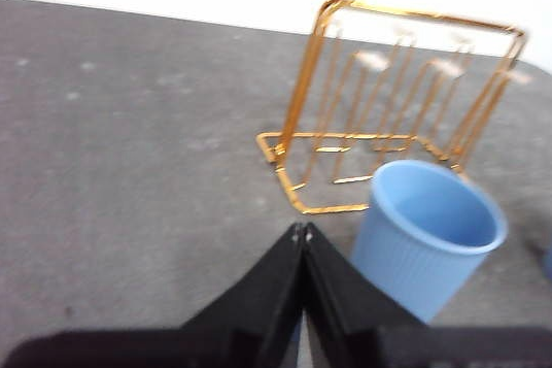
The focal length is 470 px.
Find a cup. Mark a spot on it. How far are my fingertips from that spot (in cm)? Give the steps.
Where the fingertips would meet: at (301, 238), depth ≈ 13.3 cm
Cup: at (430, 226), depth ≈ 33.2 cm
Forward = object depth − fingertip depth = 33.2 − 13.3 = 19.9 cm
Right of the fingertips ≈ 9.1 cm
Down from the fingertips ≈ 3.2 cm
Distance = √(forward² + right² + down²) = √(19.9² + 9.1² + 3.2²) = 22.1 cm
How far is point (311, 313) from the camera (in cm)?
10.7
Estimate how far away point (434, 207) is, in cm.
32.8
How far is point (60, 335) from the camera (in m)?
0.057
